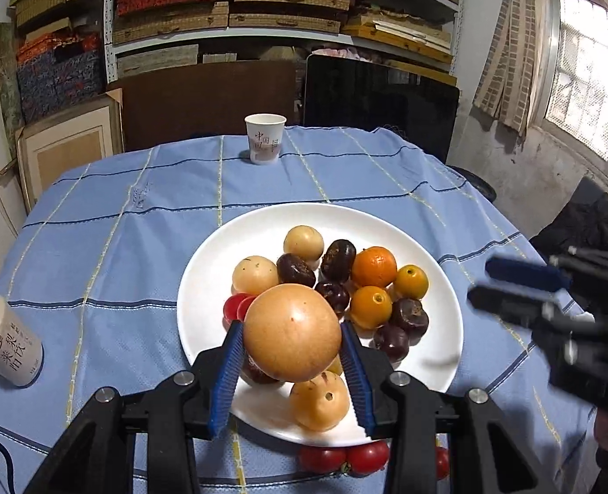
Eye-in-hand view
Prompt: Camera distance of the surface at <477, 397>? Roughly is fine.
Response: Looking through the camera, the surface at <477, 397> is about 6cm away.

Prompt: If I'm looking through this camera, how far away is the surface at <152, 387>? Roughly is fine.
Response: From where the picture was taken, the surface at <152, 387> is about 17cm away.

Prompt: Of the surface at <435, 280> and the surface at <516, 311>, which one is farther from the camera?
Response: Out of the surface at <516, 311> and the surface at <435, 280>, the one further from the camera is the surface at <435, 280>.

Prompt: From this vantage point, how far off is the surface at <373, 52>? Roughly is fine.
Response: The camera's distance to the surface at <373, 52> comes out to 120cm.

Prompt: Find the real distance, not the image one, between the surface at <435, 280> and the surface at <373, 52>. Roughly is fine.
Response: The direct distance between the surface at <435, 280> and the surface at <373, 52> works out to 149cm.

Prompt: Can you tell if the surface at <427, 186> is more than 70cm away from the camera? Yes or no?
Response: No

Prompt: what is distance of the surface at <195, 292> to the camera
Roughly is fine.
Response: Measured from the camera, the surface at <195, 292> is 21cm away.

